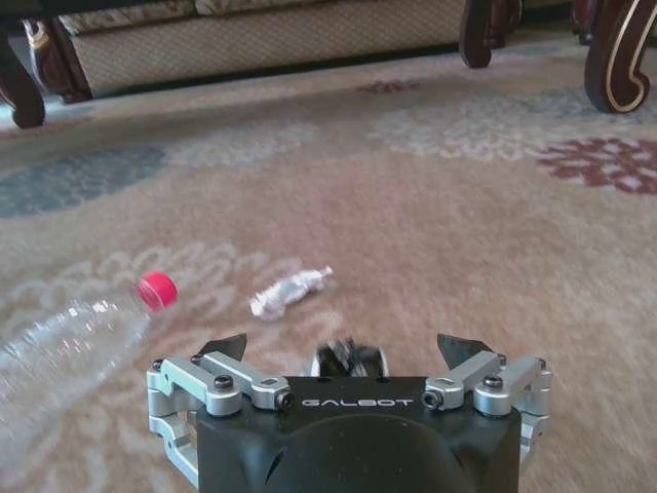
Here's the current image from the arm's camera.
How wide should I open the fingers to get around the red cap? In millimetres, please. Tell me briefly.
The estimated width of the red cap is 32 mm.

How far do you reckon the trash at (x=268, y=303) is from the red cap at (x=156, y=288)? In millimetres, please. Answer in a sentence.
In the real scene, the trash at (x=268, y=303) and the red cap at (x=156, y=288) are separated by 96 mm, point to point.

